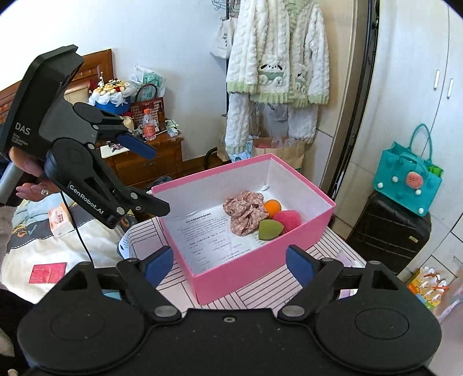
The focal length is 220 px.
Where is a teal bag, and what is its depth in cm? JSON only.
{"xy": [409, 179], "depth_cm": 62.8}
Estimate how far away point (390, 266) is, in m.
0.783
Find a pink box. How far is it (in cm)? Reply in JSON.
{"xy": [227, 272], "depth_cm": 29.1}
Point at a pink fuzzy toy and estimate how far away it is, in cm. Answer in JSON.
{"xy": [290, 218], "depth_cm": 43.7}
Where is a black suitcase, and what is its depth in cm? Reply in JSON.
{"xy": [388, 234], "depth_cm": 75.4}
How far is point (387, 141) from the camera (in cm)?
80.1
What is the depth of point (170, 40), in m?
1.048
